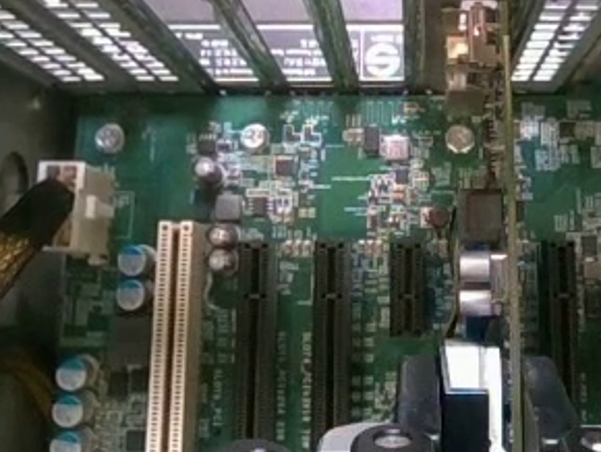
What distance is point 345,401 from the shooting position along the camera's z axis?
0.732 feet

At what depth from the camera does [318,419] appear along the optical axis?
0.735ft

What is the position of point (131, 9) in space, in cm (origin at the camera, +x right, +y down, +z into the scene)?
(-3.5, -4.6, 17.4)

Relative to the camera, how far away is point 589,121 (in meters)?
0.23

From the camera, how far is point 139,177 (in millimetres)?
240

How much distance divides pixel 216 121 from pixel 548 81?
3.74 inches

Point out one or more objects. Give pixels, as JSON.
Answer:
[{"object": "gpu", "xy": [483, 249]}]

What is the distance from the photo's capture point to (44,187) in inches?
7.59

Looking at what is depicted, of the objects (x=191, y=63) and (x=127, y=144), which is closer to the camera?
(x=191, y=63)

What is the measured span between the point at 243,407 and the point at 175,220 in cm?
5.4

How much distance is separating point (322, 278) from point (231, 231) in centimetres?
2.9

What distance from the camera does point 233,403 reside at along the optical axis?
228 millimetres

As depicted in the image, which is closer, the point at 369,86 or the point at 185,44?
the point at 185,44

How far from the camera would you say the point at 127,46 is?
19.8 cm

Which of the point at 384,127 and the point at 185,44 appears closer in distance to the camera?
the point at 185,44

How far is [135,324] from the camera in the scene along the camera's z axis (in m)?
0.23

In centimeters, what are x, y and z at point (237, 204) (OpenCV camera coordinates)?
(-1.7, -0.7, 23.4)

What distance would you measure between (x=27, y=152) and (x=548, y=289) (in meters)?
0.15
